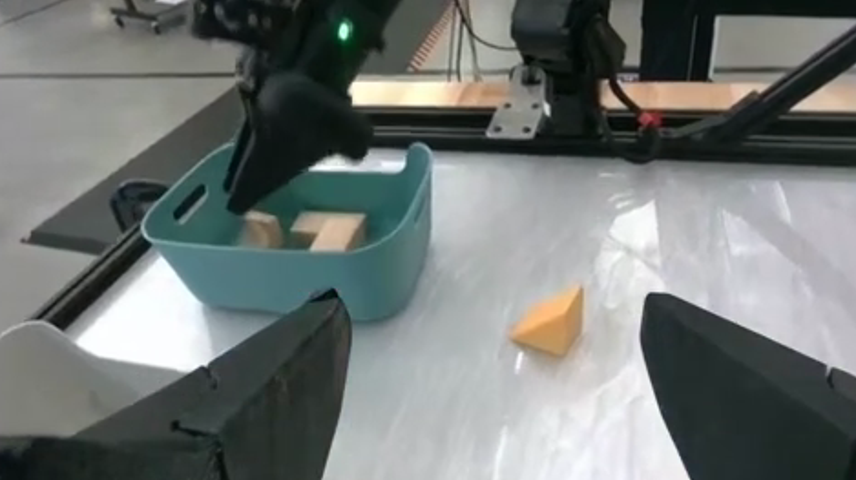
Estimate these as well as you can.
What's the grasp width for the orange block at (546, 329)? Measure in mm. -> about 34 mm
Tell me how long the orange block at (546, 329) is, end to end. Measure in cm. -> about 5.2 cm
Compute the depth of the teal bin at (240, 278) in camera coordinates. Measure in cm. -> about 44.0 cm
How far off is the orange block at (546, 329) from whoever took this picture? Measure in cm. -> about 40.2 cm
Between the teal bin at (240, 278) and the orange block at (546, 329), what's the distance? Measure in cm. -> about 22.7 cm
